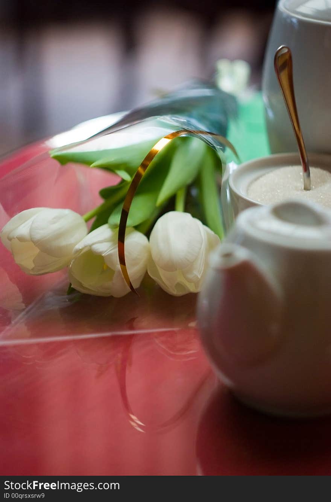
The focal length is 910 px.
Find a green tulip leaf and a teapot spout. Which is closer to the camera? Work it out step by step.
Green tulip leaf: pixel (210, 193), depth ≈ 69.0 cm
Teapot spout: pixel (239, 306), depth ≈ 47.1 cm
Comparison: 47.1 < 69.0
Closer: teapot spout
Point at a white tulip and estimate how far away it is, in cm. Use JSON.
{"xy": [179, 253], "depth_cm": 58.8}
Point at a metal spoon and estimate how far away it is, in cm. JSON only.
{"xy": [291, 104], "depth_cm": 62.8}
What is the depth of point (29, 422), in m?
0.516
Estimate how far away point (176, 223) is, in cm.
60.7
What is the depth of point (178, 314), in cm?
60.9
